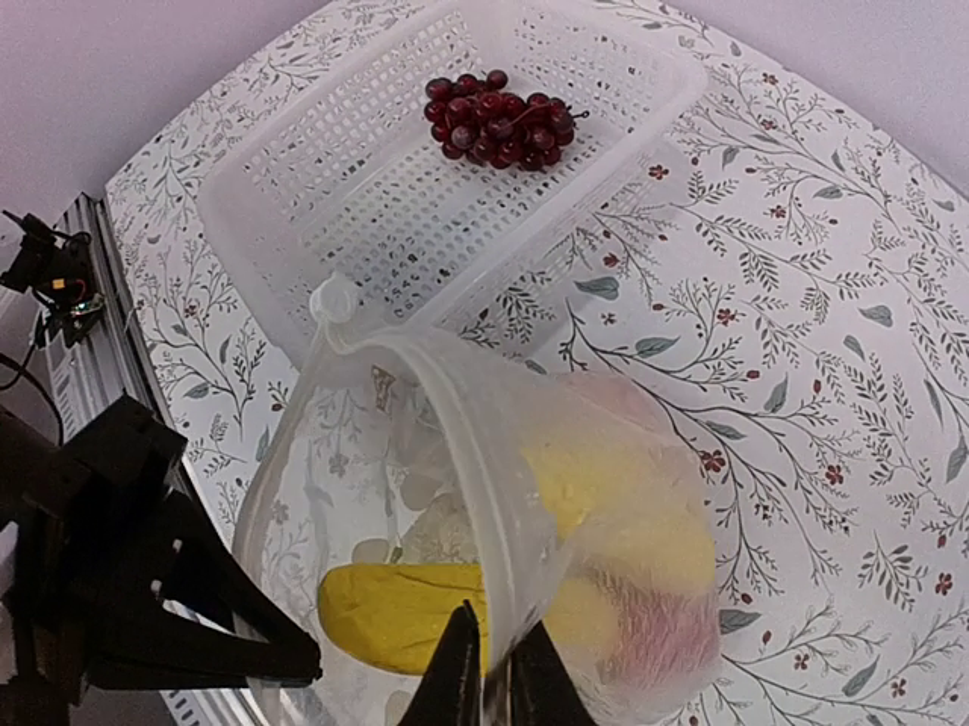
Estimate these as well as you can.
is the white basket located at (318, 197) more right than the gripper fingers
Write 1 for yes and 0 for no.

0

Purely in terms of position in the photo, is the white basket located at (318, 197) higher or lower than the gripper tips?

higher

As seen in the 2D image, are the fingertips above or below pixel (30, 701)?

above

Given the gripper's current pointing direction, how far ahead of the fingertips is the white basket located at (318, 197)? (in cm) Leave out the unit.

40.6

